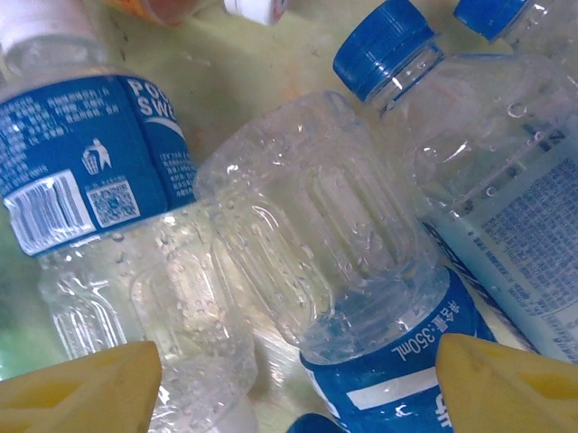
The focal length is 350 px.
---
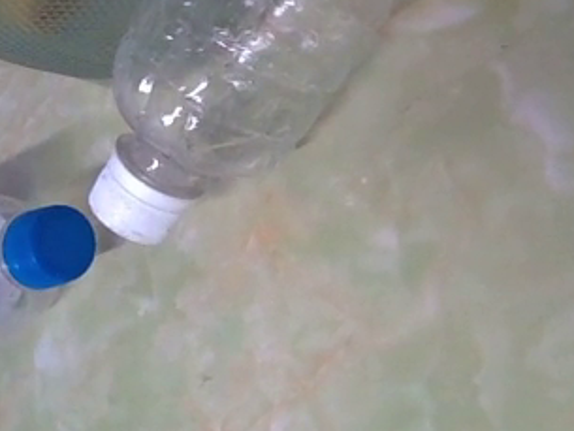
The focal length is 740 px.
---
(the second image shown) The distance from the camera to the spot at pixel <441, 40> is 21.4 centimeters.
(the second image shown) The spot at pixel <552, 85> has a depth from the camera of 18.7 centimeters.
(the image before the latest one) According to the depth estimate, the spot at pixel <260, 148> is 10.1 centimeters from the camera.
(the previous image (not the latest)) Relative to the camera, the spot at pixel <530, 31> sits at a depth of 11.3 centimeters.
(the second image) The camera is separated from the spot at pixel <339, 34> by 20.2 centimeters.
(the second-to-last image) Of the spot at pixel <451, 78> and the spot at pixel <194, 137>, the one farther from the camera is the spot at pixel <194, 137>.
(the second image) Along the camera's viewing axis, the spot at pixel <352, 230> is 22.5 centimeters out.
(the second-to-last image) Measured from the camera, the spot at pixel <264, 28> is 15.1 centimeters away.
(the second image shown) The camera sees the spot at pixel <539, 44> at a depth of 19.2 centimeters.
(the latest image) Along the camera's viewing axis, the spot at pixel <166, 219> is 23.7 centimeters out.
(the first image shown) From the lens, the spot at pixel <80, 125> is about 10.4 centimeters away.
